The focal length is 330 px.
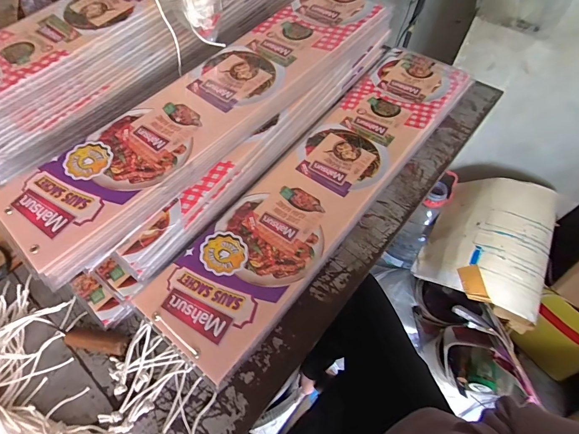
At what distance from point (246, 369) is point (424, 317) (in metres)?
0.86

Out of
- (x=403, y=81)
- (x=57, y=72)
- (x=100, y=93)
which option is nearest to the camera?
(x=57, y=72)

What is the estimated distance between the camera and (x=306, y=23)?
0.48m

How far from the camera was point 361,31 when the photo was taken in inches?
18.84

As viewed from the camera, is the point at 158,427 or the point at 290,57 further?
the point at 290,57

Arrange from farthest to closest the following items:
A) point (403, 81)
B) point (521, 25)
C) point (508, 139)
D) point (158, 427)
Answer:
point (508, 139)
point (521, 25)
point (403, 81)
point (158, 427)

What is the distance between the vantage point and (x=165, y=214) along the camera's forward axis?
358 millimetres

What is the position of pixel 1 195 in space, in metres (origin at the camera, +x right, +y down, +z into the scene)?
(-0.300, -0.023, 0.321)

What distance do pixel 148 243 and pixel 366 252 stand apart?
257 mm

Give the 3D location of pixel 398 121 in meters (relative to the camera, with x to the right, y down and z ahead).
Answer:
(0.157, -0.140, 0.493)

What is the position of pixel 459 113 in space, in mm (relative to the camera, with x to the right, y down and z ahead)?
(267, -164, 540)

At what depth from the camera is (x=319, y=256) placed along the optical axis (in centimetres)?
37.3

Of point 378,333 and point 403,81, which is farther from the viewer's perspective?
point 378,333

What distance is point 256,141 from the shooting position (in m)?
0.42

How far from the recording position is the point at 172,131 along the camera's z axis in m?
0.38

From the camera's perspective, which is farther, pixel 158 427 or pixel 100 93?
pixel 100 93

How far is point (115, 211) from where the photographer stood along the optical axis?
1.042 feet

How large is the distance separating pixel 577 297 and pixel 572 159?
323 millimetres

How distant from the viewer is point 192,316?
0.32m

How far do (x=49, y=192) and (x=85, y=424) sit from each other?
0.778 ft

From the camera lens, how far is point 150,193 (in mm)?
334

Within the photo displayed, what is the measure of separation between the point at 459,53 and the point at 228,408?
3.033 ft

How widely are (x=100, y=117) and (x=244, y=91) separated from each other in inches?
8.70
